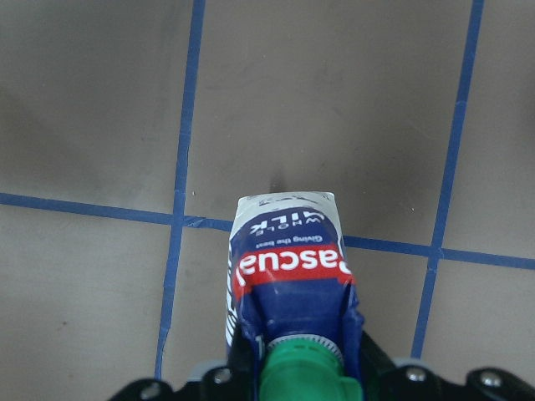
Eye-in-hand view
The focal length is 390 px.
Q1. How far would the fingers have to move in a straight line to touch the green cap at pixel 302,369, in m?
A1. About 0.036 m.

